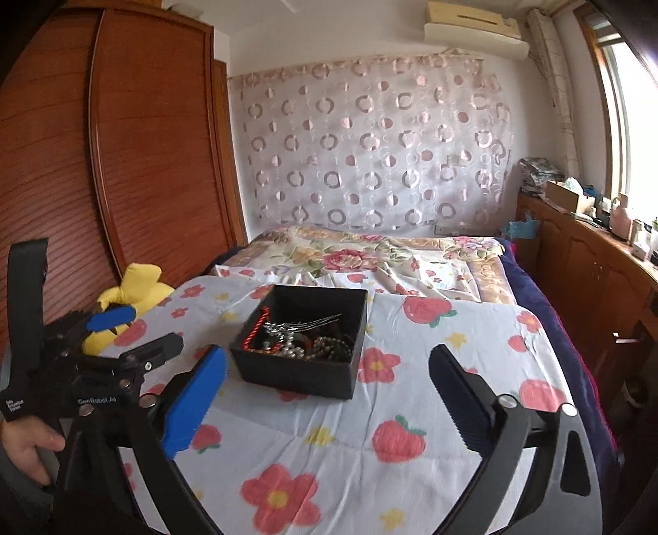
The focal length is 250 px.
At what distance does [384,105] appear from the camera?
1.586 metres

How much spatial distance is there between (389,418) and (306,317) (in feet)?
0.577

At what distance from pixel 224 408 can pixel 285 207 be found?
2140mm

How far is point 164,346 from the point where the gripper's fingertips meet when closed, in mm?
118

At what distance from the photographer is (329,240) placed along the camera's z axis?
4.522ft

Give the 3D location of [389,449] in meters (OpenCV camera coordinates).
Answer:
(0.054, 0.151, 0.181)

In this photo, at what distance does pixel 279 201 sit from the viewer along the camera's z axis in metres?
2.195

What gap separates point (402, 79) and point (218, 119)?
4.521ft

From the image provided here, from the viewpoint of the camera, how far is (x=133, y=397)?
9.5 centimetres

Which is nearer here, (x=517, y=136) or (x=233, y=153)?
(x=517, y=136)

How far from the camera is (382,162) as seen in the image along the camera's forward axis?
5.987ft

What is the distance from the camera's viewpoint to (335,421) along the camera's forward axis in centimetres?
21.5

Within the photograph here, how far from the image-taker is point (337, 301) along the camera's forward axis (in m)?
0.322

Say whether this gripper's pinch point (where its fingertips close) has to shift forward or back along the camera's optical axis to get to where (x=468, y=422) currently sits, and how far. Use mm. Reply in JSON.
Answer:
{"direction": "back", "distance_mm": 63}

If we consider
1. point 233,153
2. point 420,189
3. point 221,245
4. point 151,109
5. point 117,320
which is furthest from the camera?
point 233,153

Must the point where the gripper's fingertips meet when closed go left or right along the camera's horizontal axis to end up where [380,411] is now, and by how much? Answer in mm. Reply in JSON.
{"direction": "right", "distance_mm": 50}

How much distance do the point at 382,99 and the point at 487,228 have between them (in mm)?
1343

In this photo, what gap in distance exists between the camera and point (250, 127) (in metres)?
1.902

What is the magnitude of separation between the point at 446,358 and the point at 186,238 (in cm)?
120.1

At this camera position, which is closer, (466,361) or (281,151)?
(466,361)

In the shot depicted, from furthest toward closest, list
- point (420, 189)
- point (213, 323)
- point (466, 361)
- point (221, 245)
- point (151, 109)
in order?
point (420, 189), point (221, 245), point (151, 109), point (213, 323), point (466, 361)

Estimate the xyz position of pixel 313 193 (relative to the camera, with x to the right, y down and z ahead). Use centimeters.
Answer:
(-12.0, -72.1, 208.5)

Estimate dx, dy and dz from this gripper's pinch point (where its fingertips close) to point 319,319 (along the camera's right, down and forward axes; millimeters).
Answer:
(-12, 18, 204)

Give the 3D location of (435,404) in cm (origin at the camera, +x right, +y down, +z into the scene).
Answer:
(10.8, 12.8, 21.5)

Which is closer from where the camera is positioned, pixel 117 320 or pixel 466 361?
pixel 117 320

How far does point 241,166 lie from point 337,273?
5.545 ft

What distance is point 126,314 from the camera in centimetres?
19.7
